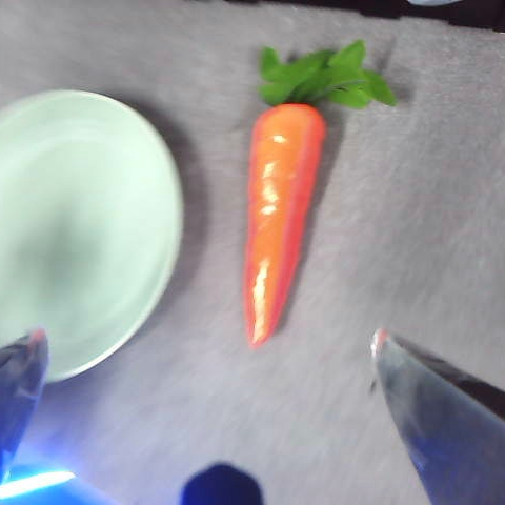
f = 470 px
the carrot offset from the jaw tips along pointing direction	16 centimeters.
lateral gap from the jaws to the pale sage-green round plate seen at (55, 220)	Left: 12 centimeters.
jaw alignment to the carrot	Right: 4 centimeters; up: 4 centimeters.
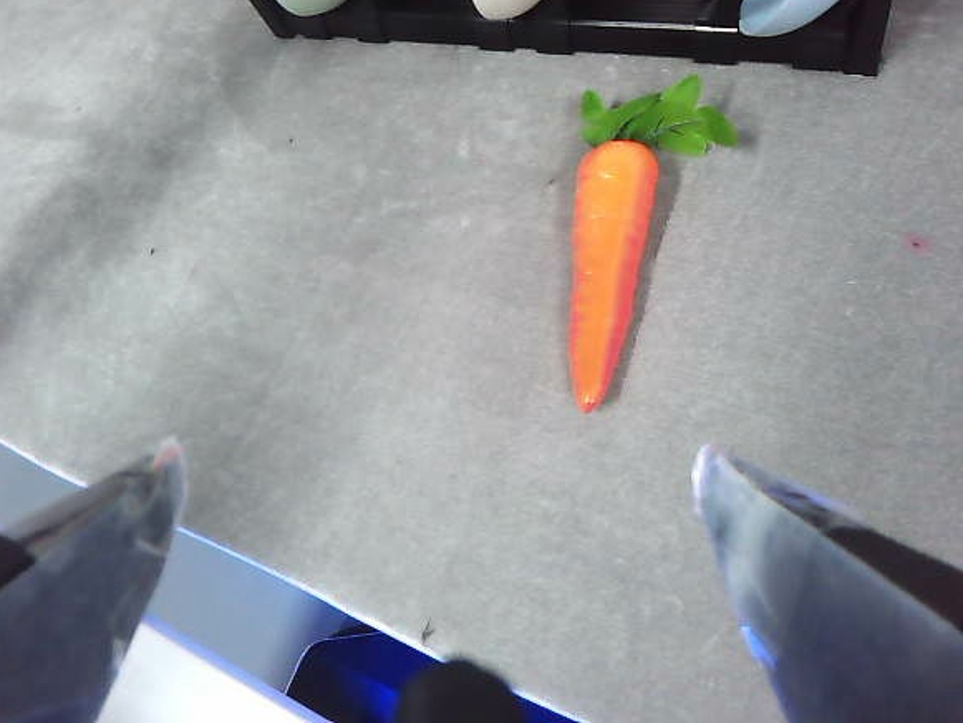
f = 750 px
the carrot seen at (619, 168) offset from the jaw tips along pointing direction	26 centimeters.
lateral gap from the jaws to the carrot seen at (619, 168)	Right: 9 centimeters.
